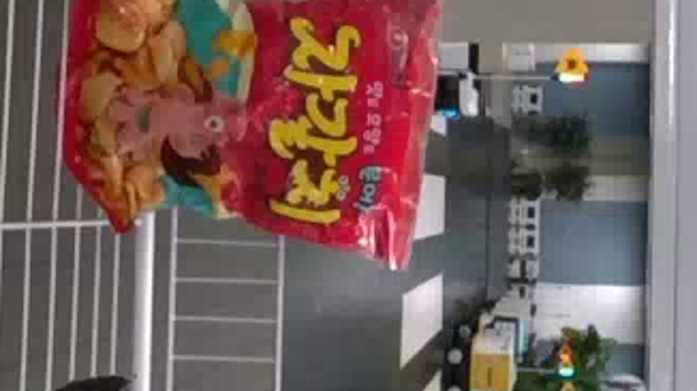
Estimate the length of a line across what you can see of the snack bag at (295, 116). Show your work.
Physical span ≈ 21.5 cm
Endpoints: (65, 88), (425, 133)
Span in the image = √((425 - 65)² + (133 - 88)²) = 363 px
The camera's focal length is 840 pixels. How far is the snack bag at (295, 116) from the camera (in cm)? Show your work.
Depth = focal length × physical span / span in the image = 840 × 21.5 / 363 = 49.8 cm
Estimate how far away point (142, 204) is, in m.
0.50
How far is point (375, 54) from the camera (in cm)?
51.2
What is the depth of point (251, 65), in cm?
48.1
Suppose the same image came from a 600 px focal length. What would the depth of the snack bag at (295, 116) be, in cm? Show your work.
Depth = focal length × physical span / span in the image = 600 × 21.5 / 363 = 35.5 cm
